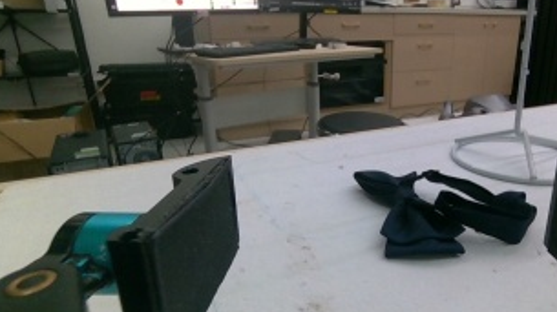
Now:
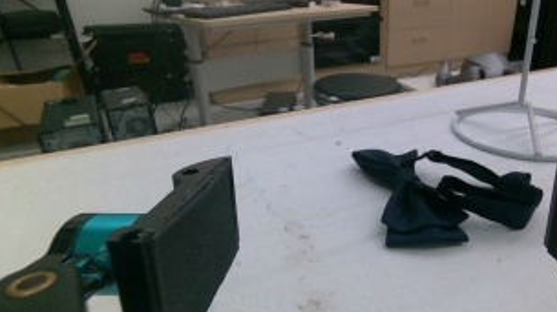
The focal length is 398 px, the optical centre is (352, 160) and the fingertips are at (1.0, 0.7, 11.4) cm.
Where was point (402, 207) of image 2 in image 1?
[401, 221]
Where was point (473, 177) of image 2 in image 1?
[470, 197]
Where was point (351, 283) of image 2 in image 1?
[350, 289]
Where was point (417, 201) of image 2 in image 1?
[415, 216]
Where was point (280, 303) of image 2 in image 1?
[281, 305]
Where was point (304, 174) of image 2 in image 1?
[307, 193]
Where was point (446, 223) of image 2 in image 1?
[443, 236]
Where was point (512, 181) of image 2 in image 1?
[507, 199]
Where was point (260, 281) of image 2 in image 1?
[262, 286]
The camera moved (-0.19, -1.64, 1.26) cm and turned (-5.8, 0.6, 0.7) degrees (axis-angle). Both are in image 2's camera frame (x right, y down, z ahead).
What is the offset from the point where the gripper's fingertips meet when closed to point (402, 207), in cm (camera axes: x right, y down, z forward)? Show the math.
In image 1: (401, 221)
Lens distortion: small
With the camera's turn undone = (401, 221) rotated by (5.8, -0.6, -0.7) degrees = (397, 180)
Parallax in y = 180 - 207 = -27 px
Pixels from centre = 180 - 160 = 20 px
Depth = (focal length * move down - pixels from centre * move ahead) / parallax = (398 * (-1.64) - 20 * 1.26) / (-27) = (-652.72 - 25.2) / (-27) = -677.92 / (-27) = 25.1 cm
Right of the camera = (x - centre x) * depth / focal length = (402 - 352) * 25.1 / 398 = 3.2 cm
Down from the camera = (y - centre y) * depth / focal length = (207 - 160) * 25.1 / 398 = 3.0 cm
From the fingertips = (right, down, depth) - fingertips = (3.2, 3.0, 25.1) - (1.0, 0.7, 11.4) = (2.2, 2.3, 13.7) cm
Between the fingers? no
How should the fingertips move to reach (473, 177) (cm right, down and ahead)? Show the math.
In image 1: (470, 197)
Lens distortion: small
With the camera's turn undone = (470, 197) rotated by (5.8, -0.6, -0.7) degrees = (465, 155)
Parallax in y = 155 - 177 = -22 px
Pixels from centre = 155 - 160 = -5 px
Depth = (focal length * move down - pixels from centre * move ahead) / parallax = (398 * (-1.64) - (-5) * 1.26) / (-22) = (-652.72 - (-6.3)) / (-22) = -646.42 / (-22) = 29.4 cm
Right of the camera = (x - centre x) * depth / focal length = (473 - 352) * 29.4 / 398 = 8.9 cm
Down from the camera = (y - centre y) * depth / focal length = (177 - 160) * 29.4 / 398 = 1.3 cm
From the fingertips = (right, down, depth) - fingertips = (8.9, 1.3, 29.4) - (1.0, 0.7, 11.4) = (7.9, 0.6, 18.0) cm
Between the fingers? no
